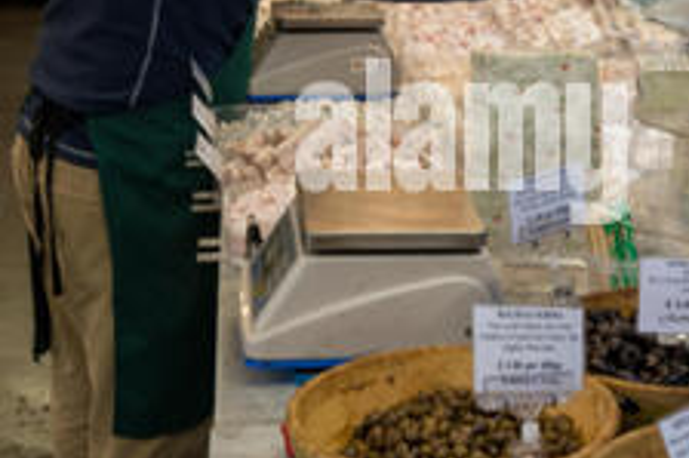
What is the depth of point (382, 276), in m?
2.021
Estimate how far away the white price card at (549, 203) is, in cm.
205.9
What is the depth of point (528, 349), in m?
1.657
